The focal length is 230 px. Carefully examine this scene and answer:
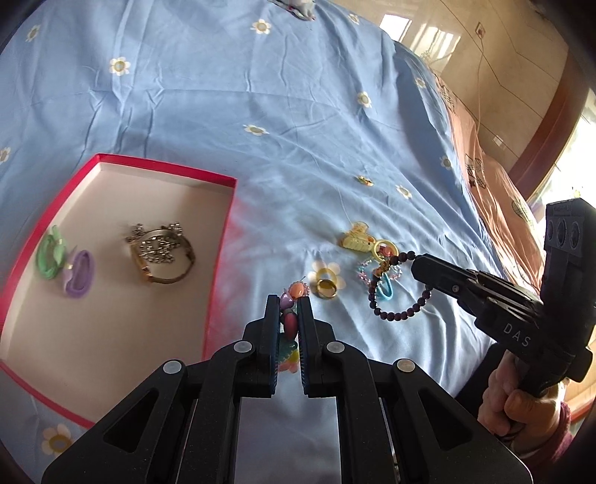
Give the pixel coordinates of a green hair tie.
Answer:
[48, 255]

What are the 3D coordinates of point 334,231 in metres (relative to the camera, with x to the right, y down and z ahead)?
(0.061, -0.018, 0.295)

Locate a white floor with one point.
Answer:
(428,46)

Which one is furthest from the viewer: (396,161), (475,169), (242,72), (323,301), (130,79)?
(475,169)

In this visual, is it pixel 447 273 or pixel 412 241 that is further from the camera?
pixel 412 241

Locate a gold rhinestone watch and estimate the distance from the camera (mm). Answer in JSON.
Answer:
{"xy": [163, 253], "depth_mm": 199}

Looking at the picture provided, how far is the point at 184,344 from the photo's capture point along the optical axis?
159 millimetres

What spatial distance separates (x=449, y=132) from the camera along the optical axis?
22.17 inches

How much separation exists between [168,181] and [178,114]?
0.634 feet

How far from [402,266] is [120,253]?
1.129 feet

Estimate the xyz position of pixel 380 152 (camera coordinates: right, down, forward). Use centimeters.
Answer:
(24.4, -24.4, 53.2)

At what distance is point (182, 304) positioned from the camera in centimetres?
17.9

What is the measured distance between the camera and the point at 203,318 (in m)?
0.178

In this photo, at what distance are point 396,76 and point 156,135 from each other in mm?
717

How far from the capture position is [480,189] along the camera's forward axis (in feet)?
2.454

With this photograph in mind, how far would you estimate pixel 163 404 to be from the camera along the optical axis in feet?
0.153

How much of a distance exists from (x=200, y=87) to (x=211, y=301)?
42.2 cm

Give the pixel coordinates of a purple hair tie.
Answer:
(80, 273)

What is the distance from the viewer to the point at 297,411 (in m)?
0.142

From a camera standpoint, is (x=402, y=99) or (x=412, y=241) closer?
(x=412, y=241)

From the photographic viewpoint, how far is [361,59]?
1.503ft
